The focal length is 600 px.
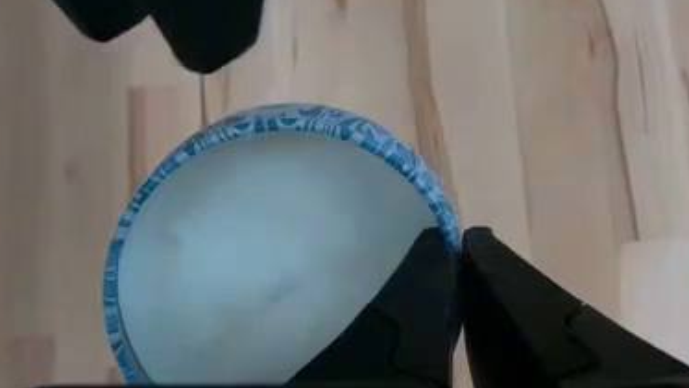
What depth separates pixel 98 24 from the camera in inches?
3.66

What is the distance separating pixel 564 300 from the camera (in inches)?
2.94

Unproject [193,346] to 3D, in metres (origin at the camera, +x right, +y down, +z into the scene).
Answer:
(-0.025, 0.025, 0.106)

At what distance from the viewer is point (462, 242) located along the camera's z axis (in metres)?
0.10

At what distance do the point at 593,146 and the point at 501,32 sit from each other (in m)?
0.08

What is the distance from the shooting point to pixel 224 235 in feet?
0.35

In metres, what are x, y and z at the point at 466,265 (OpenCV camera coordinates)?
(0.019, 0.011, 0.091)

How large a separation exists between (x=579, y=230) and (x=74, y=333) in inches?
11.04

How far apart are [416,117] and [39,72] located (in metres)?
0.22

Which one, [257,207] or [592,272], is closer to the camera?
[257,207]

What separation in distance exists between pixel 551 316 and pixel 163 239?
64 mm

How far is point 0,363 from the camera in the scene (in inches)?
14.15

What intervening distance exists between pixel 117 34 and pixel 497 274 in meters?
0.07

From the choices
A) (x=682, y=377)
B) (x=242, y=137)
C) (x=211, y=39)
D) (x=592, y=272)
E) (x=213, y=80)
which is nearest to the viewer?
(x=682, y=377)

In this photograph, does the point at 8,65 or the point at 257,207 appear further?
the point at 8,65

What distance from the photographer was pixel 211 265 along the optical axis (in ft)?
0.35

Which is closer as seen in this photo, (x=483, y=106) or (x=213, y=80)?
(x=483, y=106)

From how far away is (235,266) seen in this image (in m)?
0.11

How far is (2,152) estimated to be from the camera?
370 millimetres

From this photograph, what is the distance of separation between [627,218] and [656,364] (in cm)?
27.0

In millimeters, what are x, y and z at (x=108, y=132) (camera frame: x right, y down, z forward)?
(-134, -36, 360)

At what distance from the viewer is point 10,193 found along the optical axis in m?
0.37

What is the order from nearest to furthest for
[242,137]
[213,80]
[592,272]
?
[242,137] < [592,272] < [213,80]
